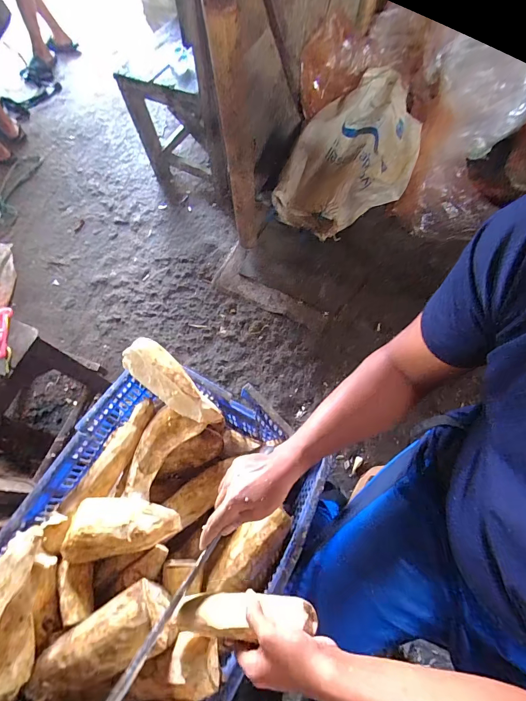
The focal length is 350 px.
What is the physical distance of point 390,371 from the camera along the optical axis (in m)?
0.472

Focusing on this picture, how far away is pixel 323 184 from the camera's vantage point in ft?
3.906

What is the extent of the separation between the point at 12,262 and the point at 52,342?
0.439 m

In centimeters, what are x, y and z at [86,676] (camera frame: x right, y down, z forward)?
(-24.4, 45.2, 48.1)

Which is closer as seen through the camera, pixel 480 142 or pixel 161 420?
pixel 161 420

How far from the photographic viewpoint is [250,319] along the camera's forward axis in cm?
141.0

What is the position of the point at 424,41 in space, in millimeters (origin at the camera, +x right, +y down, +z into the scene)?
(662, -1269, 1421)

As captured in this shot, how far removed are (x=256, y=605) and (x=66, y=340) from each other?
1316 mm

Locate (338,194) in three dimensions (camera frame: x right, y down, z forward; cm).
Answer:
(25.7, -52.9, 117.5)

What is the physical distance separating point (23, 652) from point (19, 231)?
167.9cm

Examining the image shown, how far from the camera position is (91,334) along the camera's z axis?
1.401 meters

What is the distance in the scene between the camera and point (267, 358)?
133.6 cm

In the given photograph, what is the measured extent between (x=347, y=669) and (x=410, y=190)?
147.3cm

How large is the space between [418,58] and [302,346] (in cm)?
132.3

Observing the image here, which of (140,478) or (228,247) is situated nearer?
(140,478)

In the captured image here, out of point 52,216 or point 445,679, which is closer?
point 445,679

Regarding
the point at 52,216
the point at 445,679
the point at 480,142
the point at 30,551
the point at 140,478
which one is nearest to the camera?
the point at 445,679

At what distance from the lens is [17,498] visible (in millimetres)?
701

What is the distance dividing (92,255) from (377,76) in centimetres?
133.2

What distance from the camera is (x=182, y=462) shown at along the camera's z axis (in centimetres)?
68.4

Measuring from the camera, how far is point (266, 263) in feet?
4.796

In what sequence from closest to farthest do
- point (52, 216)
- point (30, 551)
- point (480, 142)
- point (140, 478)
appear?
1. point (30, 551)
2. point (140, 478)
3. point (480, 142)
4. point (52, 216)

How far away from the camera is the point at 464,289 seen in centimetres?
32.5
